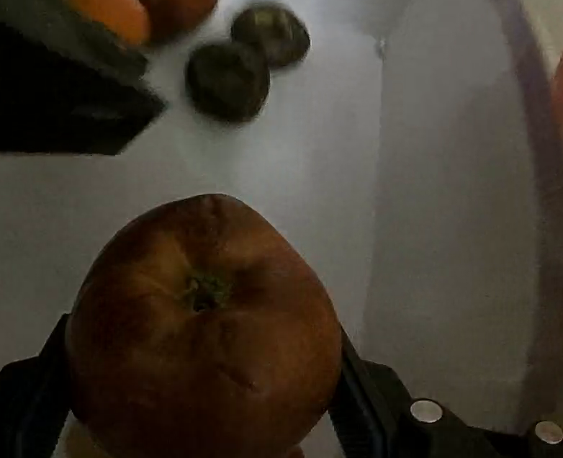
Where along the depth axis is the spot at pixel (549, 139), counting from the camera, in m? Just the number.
0.126
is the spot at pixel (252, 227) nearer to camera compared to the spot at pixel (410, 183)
Yes.
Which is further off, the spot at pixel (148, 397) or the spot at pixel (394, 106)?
spot at pixel (394, 106)
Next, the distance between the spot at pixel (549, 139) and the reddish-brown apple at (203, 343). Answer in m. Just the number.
0.126
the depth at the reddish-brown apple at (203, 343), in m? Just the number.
0.074
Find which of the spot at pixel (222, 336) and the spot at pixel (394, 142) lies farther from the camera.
spot at pixel (394, 142)
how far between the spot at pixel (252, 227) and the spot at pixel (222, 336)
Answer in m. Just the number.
0.030
